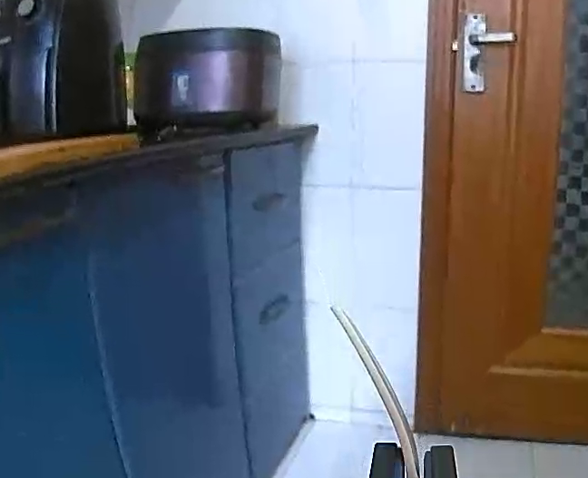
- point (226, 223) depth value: 39.4 inches.
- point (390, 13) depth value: 47.7 inches.
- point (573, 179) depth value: 44.8 inches.
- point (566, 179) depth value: 45.0 inches.
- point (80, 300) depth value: 25.0 inches.
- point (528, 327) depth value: 48.6 inches.
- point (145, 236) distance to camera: 30.0 inches.
